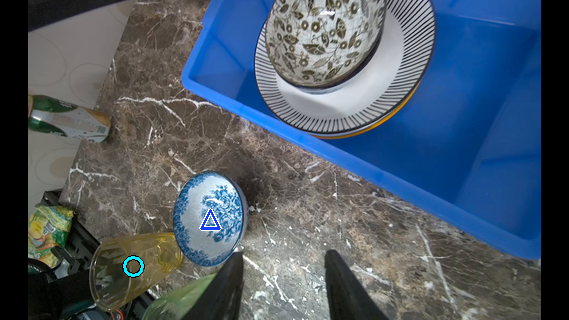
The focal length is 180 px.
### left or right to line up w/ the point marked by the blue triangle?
Left.

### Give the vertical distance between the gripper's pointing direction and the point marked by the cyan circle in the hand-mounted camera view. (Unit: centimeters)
Down: 13.4 centimeters.

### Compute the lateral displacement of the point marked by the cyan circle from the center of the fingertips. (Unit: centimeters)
Left: 19.2 centimeters.

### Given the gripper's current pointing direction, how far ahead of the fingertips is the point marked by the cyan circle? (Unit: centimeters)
8.8 centimeters.

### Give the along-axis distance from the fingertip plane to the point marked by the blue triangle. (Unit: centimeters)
15.5 centimeters.

